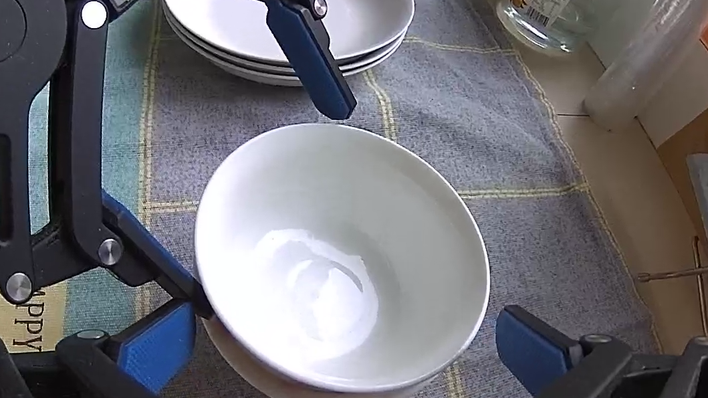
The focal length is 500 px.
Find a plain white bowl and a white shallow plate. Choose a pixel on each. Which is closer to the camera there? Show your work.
Plain white bowl: at (343, 263), depth ≈ 19.4 cm
White shallow plate: at (370, 1), depth ≈ 38.0 cm
Compare the depths: 19.4 < 38.0
Closer to the camera: plain white bowl
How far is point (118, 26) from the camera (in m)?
0.338
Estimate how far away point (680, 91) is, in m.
0.372
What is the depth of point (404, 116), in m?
0.338
